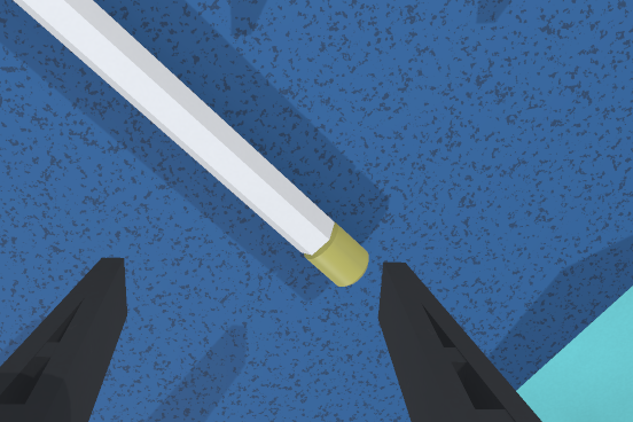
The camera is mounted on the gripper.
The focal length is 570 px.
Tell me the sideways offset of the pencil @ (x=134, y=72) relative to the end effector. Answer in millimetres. 23 millimetres left, more or less.
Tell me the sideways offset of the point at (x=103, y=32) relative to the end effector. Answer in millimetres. 28 millimetres left, more or less.
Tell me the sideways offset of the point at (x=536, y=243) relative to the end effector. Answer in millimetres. 68 millimetres right, more or less.
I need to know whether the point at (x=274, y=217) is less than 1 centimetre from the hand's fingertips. no
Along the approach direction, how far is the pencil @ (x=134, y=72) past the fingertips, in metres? 0.021 metres more.
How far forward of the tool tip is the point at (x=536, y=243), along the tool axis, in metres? Around 0.037 metres forward.
